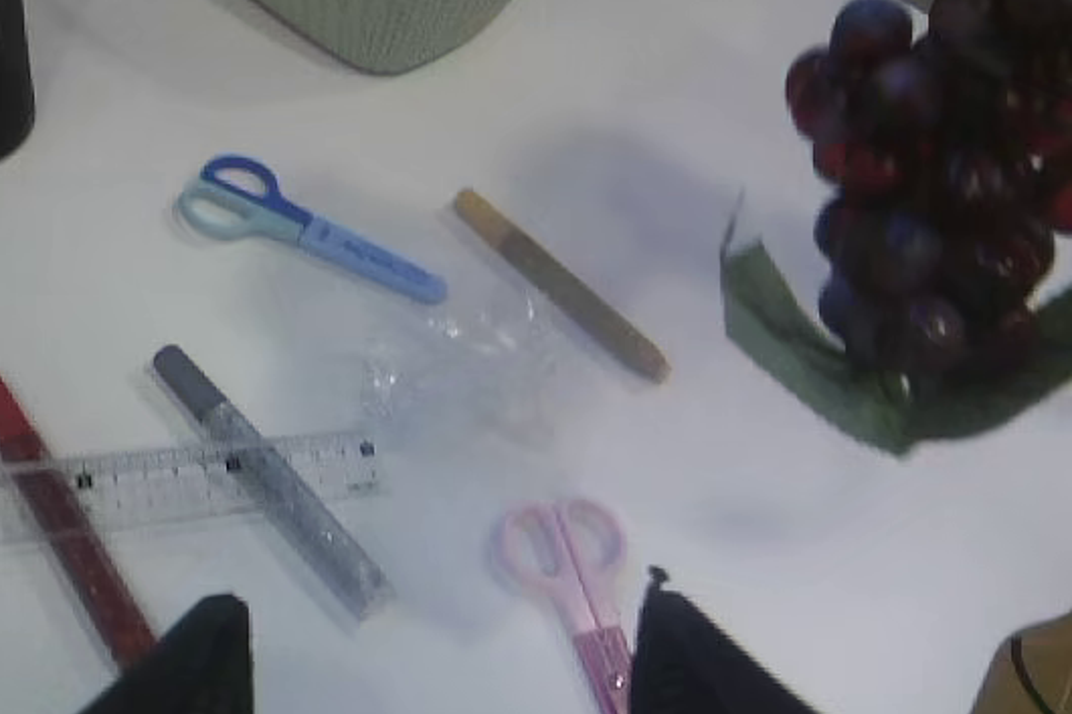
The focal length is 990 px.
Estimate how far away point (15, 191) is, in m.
0.42
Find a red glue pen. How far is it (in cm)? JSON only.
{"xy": [51, 516], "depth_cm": 33.1}
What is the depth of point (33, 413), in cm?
36.4
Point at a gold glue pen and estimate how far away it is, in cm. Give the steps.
Position in the image: (559, 282)
Opposite edges: (455, 195), (666, 379)
Size in the image = √((666 − 455)² + (379 − 195)²) = 280 px
True size ≈ 13.1 cm
Distance = focal length × true size ÷ size in the image = 990 × 13.1 ÷ 280 = 46.3 cm
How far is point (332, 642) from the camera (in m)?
0.34
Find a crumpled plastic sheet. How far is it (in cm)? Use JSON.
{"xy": [466, 365], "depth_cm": 42.2}
